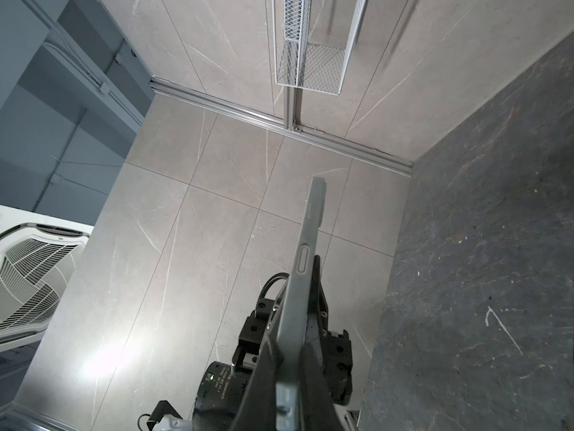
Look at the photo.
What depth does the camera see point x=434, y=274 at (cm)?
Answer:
47.5 centimeters
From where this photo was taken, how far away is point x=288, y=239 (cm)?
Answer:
78.1 centimeters
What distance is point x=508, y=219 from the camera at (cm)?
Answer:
34.6 centimeters
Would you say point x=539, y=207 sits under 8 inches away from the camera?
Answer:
No
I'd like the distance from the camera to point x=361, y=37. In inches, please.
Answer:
18.9 inches
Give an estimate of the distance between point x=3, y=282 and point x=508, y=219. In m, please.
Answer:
2.535 meters
